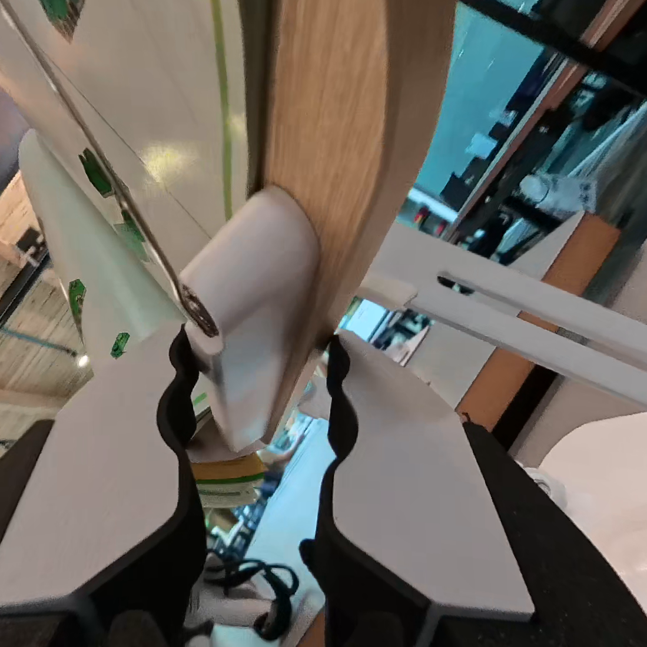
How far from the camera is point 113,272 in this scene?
0.207 metres

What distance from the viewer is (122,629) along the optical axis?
0.169 ft

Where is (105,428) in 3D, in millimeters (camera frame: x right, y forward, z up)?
(-42, 83, -20)

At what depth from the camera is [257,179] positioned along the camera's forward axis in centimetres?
8.3

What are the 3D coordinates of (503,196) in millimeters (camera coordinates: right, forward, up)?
(818, 2473, 576)

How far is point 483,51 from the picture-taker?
453.1 cm

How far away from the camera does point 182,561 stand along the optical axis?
0.216ft

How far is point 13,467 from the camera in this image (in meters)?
0.072

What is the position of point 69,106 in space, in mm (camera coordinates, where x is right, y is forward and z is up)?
(-81, 146, 67)

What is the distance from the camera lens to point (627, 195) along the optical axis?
9.486 ft

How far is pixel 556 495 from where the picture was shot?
0.856ft

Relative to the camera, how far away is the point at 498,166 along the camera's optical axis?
2.375 meters
